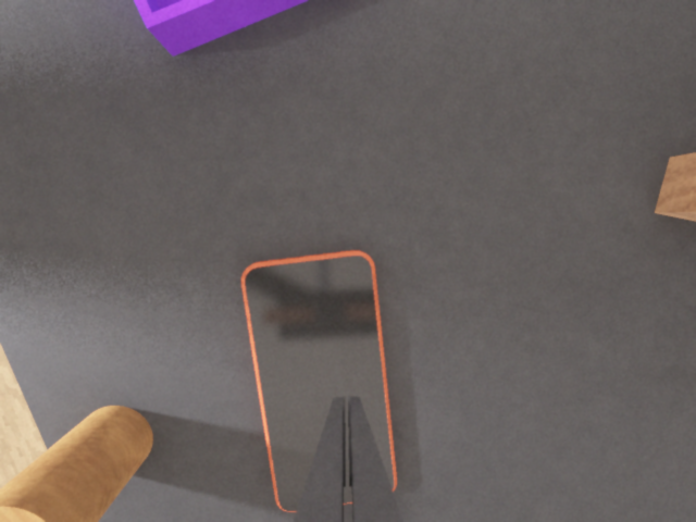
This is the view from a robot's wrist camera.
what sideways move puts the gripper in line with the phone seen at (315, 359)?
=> Left 1.6 centimetres.
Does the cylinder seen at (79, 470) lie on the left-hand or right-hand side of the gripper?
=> Left.
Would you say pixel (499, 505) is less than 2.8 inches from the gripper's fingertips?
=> Nope.
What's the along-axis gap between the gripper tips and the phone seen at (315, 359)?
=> Around 5.3 centimetres.
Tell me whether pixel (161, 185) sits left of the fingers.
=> Yep.
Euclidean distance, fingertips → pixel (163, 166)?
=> Around 14.7 centimetres.
